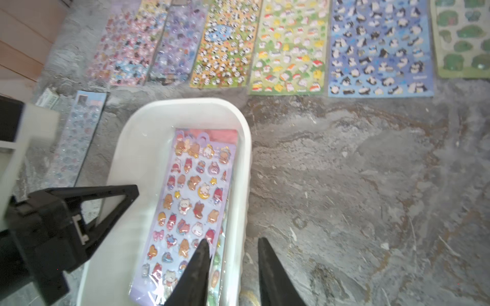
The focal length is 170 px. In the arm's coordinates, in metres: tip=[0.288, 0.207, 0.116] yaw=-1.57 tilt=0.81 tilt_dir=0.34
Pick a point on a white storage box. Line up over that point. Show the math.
White storage box: at (138, 166)
Where the gripper would land: (268, 226)
Gap right in the picture: about -0.160 m
Gap up in the picture: about 0.066 m
Picture right, in the arm's axes = (cos(yaw), sin(yaw)) = (cos(-1.57), sin(-1.57)) = (0.001, -1.000)
Picture up, in the arm's axes = (-sin(yaw), cos(yaw)) = (1.000, 0.001)
Move = gap right * picture right + gap up * picture up = -0.160 * (0.001, -1.000) + 0.066 * (1.000, 0.001) = (0.066, 0.160) m
Target = tip + move = (0.288, 0.207) + (0.066, 0.160) = (0.354, 0.367) m
Distance to move = sqrt(0.066^2 + 0.160^2) = 0.173 m
Lined up before moving (within 0.02 m)? 0.173 >= 0.02, so no
